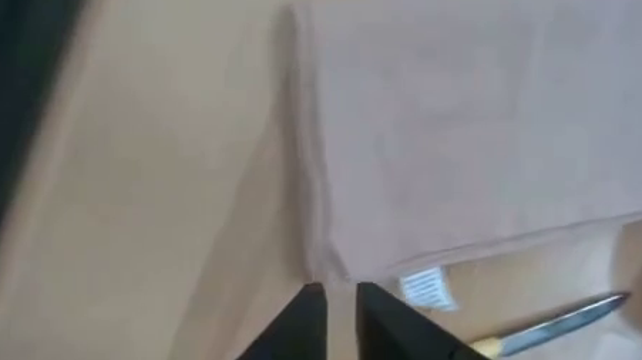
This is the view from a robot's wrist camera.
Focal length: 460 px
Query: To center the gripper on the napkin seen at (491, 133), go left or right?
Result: Right
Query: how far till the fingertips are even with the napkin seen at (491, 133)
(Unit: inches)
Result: 4.5 inches
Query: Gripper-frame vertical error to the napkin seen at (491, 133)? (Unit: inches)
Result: Up: 0.9 inches
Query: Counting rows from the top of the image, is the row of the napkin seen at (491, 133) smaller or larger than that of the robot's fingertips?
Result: Smaller
